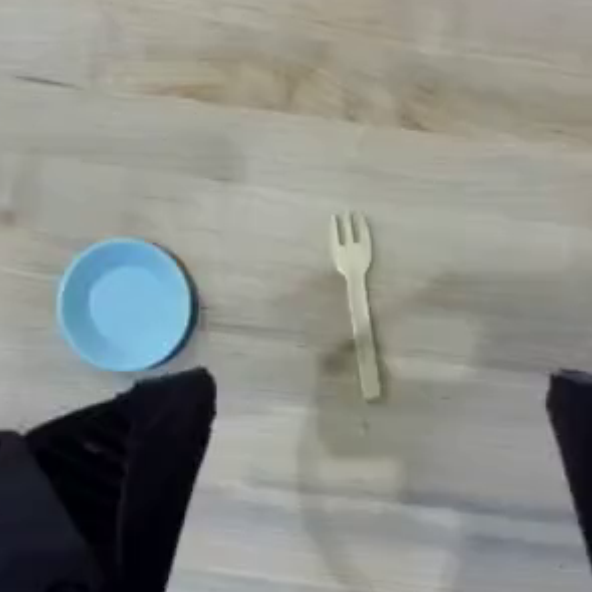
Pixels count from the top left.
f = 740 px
Question: How wide is the light blue plate at pixel (125, 296), for grasping purposes? (in meters) No need to be exact. Number only.
Answer: 0.08

Question: How far is it from the light blue plate at pixel (125, 296) over to the fork at pixel (354, 243)? (in meters) No need to be exact. Number only.
Answer: 0.14

Question: How far off is the light blue plate at pixel (125, 296) from whoever took this picture? (in meters) No need to be exact. Number only.
Answer: 0.44

